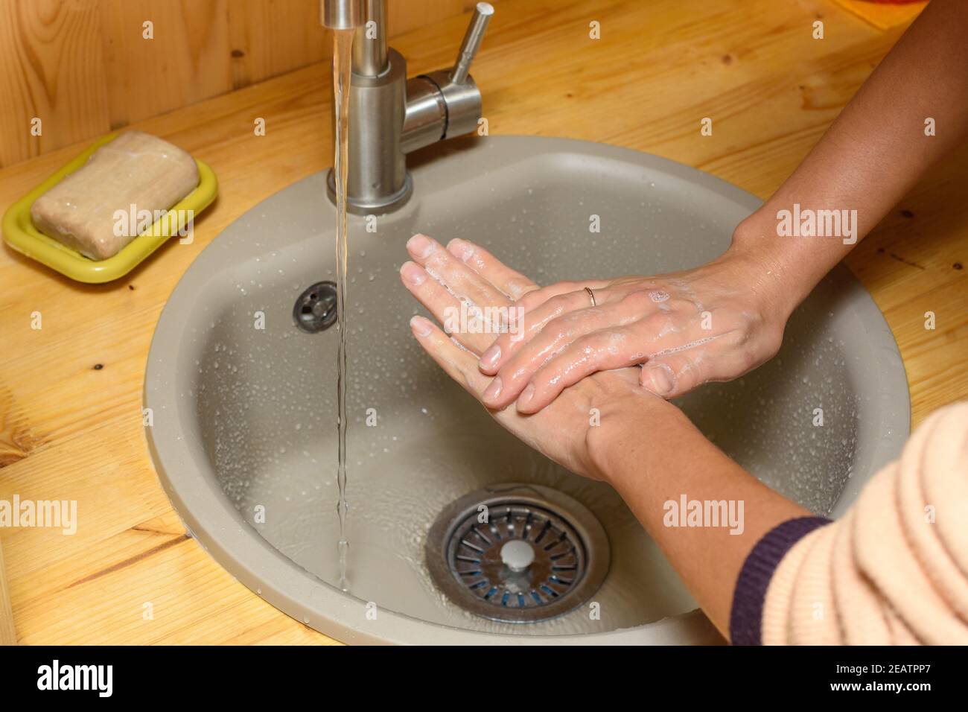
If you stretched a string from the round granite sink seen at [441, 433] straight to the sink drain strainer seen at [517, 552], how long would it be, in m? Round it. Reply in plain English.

The distance separating the round granite sink seen at [441, 433] and the sink drain strainer seen at [517, 552] is roughly 0.11 m.

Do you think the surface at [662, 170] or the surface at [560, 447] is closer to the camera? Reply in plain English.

Comparing the surface at [662, 170] with the surface at [560, 447], the nearer to the camera is the surface at [560, 447].

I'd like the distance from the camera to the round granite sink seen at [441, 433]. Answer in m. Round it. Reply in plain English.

The round granite sink seen at [441, 433] appears at a camera distance of 1.21 m.

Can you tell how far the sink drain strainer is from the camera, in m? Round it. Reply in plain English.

The sink drain strainer appears at a camera distance of 1.15 m.

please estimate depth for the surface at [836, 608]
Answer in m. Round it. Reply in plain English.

The camera is separated from the surface at [836, 608] by 0.74 m.

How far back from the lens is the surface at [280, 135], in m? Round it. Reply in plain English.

In this image, the depth of the surface at [280, 135] is roughly 1.15 m.

